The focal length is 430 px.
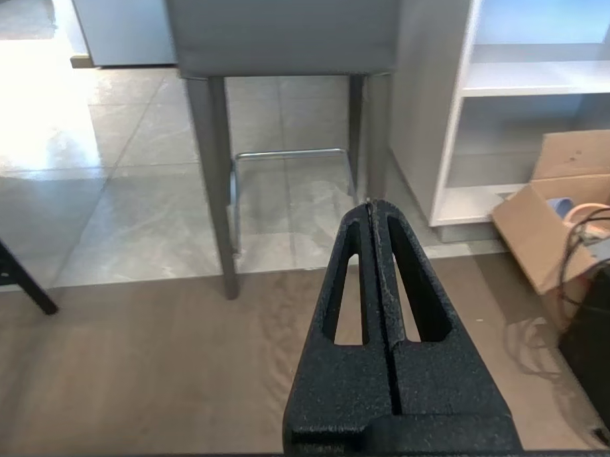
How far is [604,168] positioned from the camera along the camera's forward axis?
1.03m

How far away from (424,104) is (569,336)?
0.65 metres

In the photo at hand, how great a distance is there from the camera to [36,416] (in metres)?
0.85

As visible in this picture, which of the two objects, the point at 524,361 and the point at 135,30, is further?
the point at 135,30

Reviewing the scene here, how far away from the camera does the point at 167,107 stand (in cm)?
202.3

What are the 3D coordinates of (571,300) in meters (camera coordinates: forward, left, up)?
(0.846, -0.556, -0.150)

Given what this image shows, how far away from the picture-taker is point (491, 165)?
1.30 metres

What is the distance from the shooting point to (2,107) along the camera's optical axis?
6.694 ft

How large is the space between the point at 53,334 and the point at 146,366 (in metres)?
0.25

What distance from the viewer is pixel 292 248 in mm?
1211

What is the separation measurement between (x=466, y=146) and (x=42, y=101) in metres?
1.93

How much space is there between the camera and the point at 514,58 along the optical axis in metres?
1.05

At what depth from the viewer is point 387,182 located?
1465 mm

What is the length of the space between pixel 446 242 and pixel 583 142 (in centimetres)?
42.6

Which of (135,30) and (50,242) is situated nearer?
(50,242)

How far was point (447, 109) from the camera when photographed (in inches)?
36.81

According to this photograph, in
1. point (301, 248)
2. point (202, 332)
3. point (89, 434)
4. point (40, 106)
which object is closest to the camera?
point (89, 434)

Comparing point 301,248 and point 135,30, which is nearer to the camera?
point 301,248

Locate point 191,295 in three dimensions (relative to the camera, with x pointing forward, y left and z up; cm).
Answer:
(108.1, 27.7, -16.6)

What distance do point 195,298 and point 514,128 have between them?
3.594 ft

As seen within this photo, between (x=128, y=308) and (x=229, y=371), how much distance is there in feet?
1.05

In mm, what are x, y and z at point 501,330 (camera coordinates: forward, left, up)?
(957, -457, -237)

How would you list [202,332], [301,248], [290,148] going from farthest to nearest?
[290,148], [301,248], [202,332]
